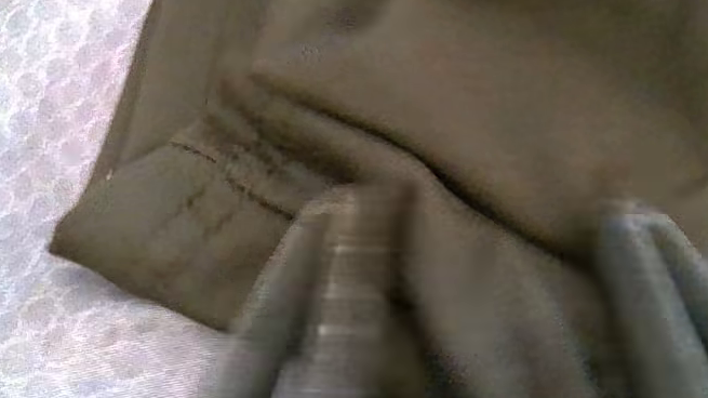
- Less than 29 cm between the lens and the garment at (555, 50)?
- yep
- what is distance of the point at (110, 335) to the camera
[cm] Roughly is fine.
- approx. 12 cm
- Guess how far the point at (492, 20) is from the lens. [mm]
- approx. 120 mm
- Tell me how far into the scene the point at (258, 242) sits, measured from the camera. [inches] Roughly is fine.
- approx. 4 in
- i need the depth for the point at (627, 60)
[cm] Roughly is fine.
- approx. 12 cm
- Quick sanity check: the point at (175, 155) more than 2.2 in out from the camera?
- yep
